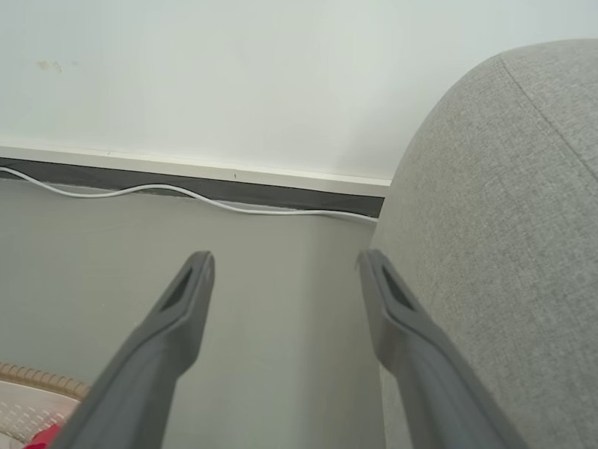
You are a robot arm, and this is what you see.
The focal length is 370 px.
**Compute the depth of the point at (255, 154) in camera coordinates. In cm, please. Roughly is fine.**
50

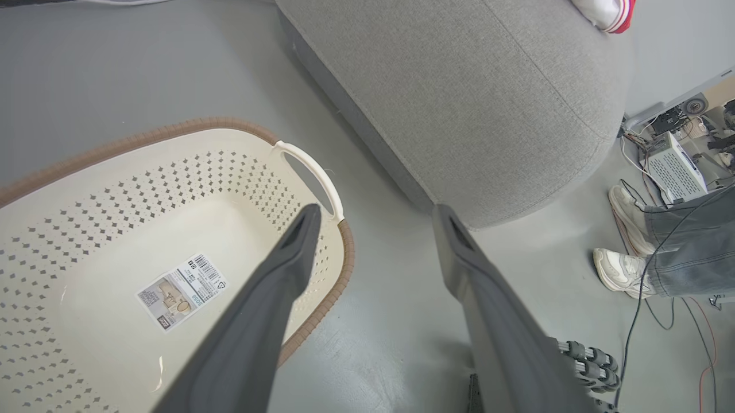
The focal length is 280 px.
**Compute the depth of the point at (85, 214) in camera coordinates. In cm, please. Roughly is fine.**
23

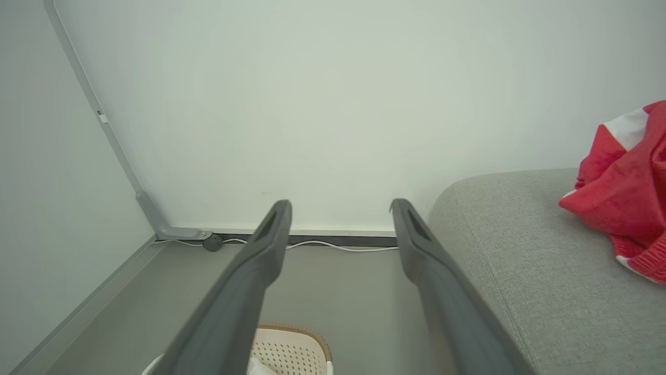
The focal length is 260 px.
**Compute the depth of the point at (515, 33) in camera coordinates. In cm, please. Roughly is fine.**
45

